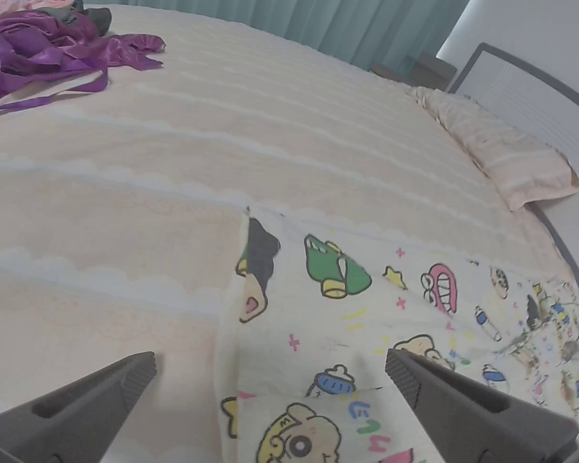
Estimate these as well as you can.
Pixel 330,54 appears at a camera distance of 123 cm.
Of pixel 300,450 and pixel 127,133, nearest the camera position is pixel 300,450.
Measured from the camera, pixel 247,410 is 9 cm away.
